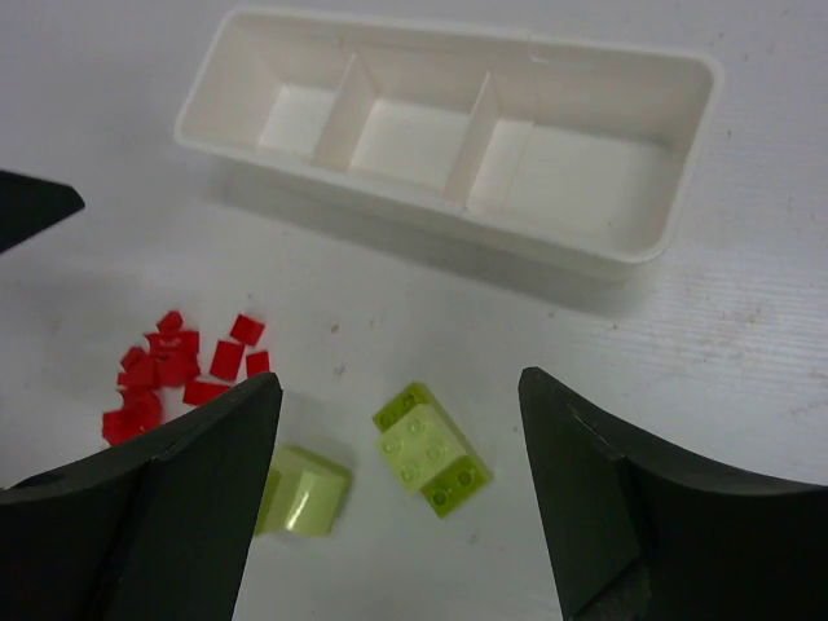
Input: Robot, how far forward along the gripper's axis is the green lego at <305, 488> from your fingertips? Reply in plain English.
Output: Still 1.8 centimeters.
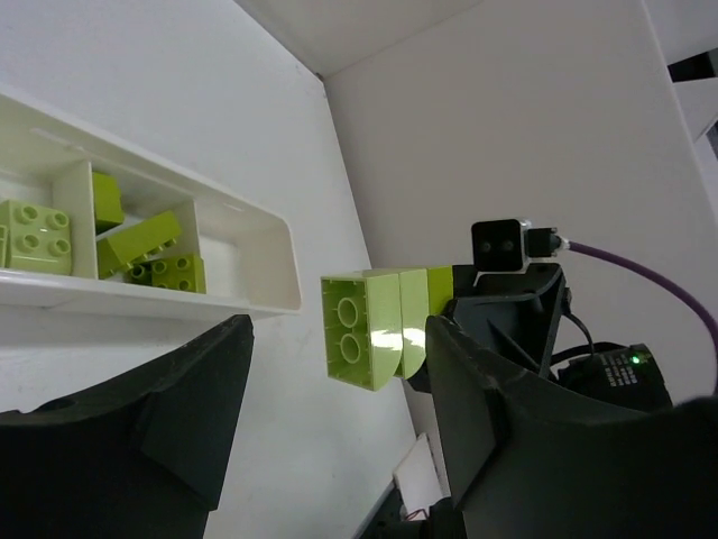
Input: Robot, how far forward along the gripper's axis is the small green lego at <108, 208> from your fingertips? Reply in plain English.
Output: Still 12.0 centimeters.
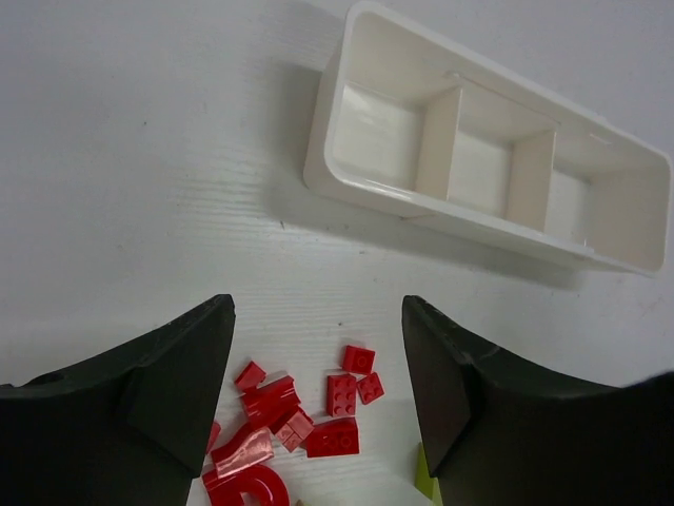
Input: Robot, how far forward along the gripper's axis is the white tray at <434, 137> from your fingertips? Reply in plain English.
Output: Still 15.2 centimeters.
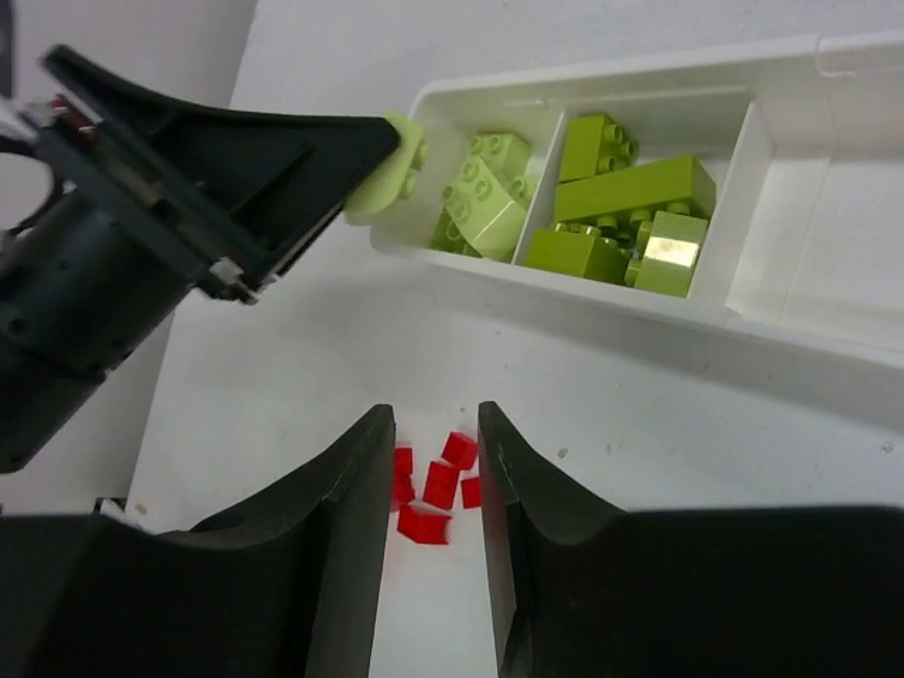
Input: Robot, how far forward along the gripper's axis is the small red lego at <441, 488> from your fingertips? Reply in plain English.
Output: Still 5.7 centimeters.
